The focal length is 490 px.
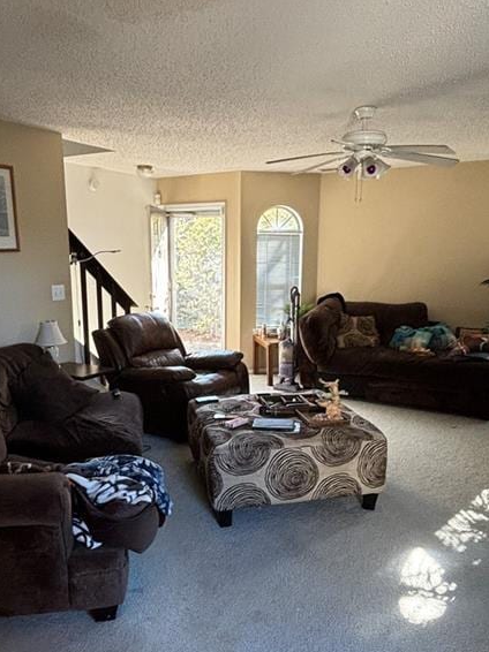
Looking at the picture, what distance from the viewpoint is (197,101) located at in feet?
9.98

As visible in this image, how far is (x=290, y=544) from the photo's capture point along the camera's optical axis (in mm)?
2516

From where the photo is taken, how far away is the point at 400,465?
3.50 meters

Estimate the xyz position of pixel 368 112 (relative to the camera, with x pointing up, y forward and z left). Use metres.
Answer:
(1.34, 3.21, -0.78)

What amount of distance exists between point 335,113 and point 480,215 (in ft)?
9.49

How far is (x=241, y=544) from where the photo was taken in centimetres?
251

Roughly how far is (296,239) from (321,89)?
346cm

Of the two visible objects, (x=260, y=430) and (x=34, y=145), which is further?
(x=34, y=145)

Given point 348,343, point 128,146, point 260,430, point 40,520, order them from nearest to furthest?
point 40,520 → point 260,430 → point 128,146 → point 348,343

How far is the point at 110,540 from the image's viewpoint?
1886 millimetres

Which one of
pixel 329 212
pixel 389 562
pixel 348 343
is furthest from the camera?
pixel 329 212

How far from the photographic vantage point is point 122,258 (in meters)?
5.98

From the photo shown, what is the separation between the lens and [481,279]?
551cm

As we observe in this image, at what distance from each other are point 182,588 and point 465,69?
2876 mm

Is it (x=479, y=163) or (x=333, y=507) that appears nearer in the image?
(x=333, y=507)

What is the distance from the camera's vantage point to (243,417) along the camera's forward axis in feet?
9.94

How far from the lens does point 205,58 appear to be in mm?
2360

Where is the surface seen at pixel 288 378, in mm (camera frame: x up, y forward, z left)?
(-611, 5559, -507)

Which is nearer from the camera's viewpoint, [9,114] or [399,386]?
[9,114]

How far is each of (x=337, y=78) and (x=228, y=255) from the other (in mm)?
3507

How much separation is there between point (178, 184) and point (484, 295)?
3932mm

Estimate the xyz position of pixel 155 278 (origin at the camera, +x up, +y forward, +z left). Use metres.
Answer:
(0.63, 6.60, 1.21)

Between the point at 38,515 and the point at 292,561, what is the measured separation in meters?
1.29
